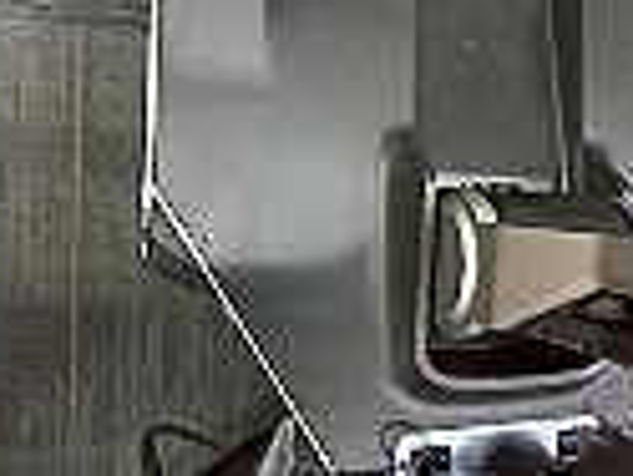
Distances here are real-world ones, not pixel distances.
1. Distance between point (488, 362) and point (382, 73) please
Just about 280mm.
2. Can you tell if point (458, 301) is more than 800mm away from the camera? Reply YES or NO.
NO
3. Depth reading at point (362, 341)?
Approximately 395mm.
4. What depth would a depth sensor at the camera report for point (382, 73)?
It's 395mm away.
